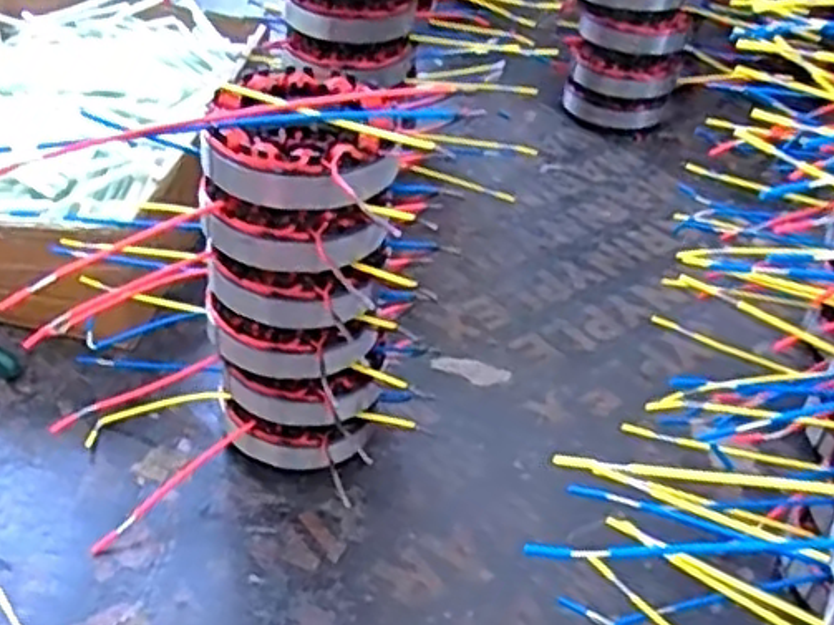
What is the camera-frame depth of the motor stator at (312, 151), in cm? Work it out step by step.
Edge pixels: (200, 153), (399, 153)
Physical size parallel to the image plane ≈ 8.8 cm
Size in the image = 399 − 200 = 199 px
Focal length ≈ 950 px
Distance from the camera = focal length × physical size ÷ size in the image = 950 × 8.8 ÷ 199 = 42.0 cm
